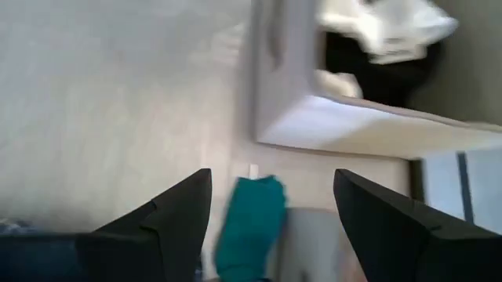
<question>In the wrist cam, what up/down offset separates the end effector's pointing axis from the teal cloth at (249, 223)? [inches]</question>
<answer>down 7.0</answer>
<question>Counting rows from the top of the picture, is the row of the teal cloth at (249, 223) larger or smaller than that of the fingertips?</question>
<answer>larger</answer>
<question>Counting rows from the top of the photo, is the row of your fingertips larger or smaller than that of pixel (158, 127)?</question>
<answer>larger</answer>
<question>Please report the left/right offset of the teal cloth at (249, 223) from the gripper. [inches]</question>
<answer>left 0.5</answer>
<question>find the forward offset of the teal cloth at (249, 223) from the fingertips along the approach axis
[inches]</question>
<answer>7.8</answer>
